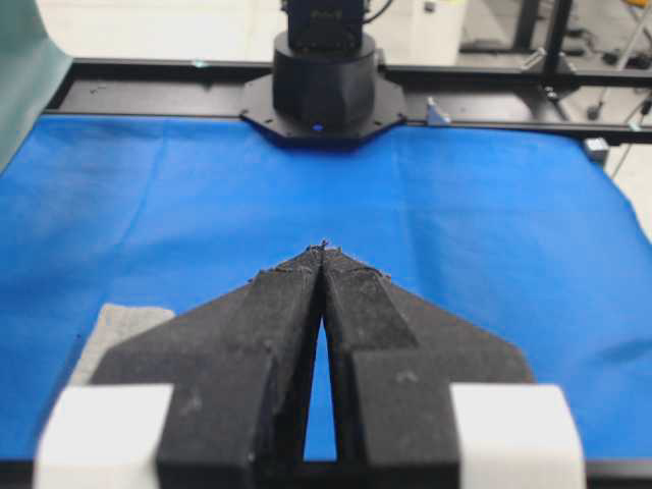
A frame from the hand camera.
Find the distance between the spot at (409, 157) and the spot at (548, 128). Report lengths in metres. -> 0.166
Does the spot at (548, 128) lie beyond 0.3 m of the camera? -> yes
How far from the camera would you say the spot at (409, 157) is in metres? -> 0.649
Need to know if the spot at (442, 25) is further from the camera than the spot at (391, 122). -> yes
